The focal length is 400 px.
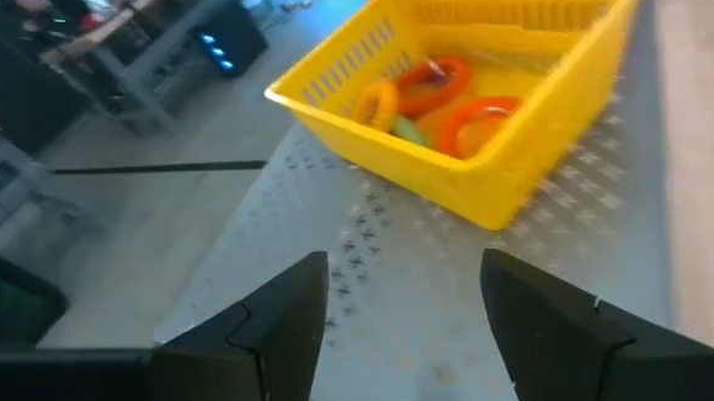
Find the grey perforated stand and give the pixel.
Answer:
(383, 294)

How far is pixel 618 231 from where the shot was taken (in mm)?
295

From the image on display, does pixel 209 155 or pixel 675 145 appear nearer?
pixel 675 145

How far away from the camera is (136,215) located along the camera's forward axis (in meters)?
2.598

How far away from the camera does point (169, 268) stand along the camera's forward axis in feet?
6.678

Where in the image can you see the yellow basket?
(470, 90)

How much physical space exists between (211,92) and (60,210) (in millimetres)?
1448

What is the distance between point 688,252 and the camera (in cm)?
26.3

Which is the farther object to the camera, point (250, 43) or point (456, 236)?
point (250, 43)

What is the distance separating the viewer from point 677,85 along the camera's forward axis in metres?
0.355

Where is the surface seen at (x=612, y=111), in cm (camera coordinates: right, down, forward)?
(24.6, -8.6, 37.0)

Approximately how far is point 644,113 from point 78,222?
3441 mm

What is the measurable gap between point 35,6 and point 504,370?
394.6 centimetres

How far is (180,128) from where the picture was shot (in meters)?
3.266

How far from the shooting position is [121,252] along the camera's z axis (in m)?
2.364

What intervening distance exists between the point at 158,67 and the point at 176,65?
20.4cm

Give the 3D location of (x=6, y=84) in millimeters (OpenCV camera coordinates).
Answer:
(-2988, -995, 3492)

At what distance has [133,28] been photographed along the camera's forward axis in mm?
3148

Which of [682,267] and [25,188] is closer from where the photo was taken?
[682,267]
